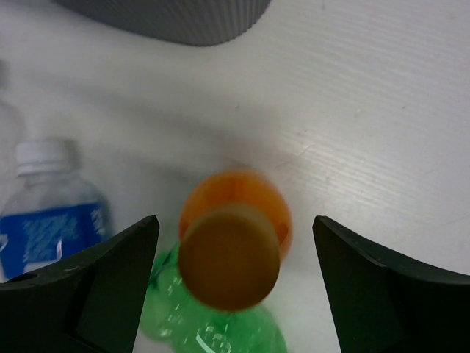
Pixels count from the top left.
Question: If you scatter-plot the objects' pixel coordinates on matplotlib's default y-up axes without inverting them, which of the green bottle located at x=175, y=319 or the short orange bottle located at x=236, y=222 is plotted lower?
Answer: the short orange bottle

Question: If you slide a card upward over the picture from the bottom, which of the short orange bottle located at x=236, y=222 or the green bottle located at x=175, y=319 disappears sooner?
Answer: the green bottle

